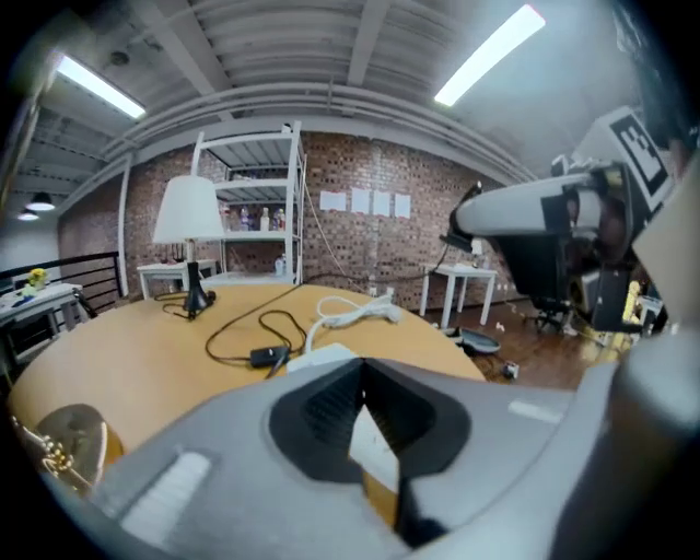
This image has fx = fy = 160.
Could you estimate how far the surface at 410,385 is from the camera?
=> 0.067 meters
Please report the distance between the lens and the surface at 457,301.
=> 2.244 meters
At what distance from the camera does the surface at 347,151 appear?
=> 1.595 meters
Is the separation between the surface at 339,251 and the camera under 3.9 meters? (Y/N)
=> Y
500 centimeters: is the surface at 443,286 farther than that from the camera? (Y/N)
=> N
